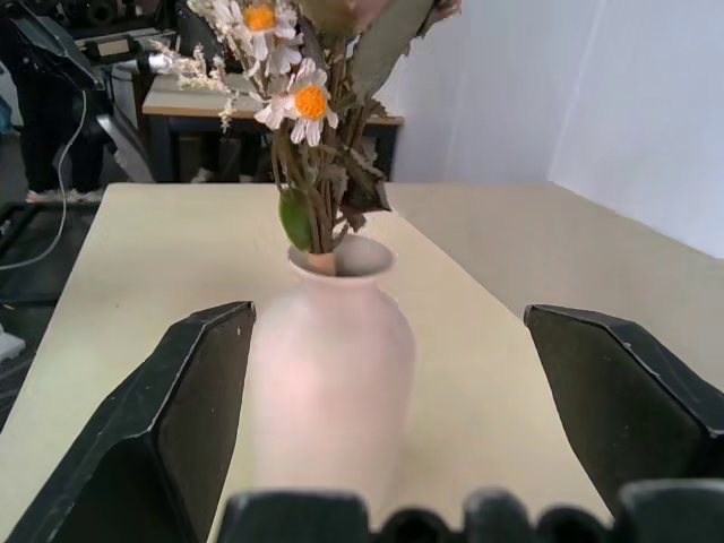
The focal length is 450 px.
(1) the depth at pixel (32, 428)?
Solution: 10.4 inches
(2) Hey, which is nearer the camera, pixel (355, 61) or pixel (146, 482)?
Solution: pixel (146, 482)
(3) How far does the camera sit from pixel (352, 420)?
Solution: 7.3 inches
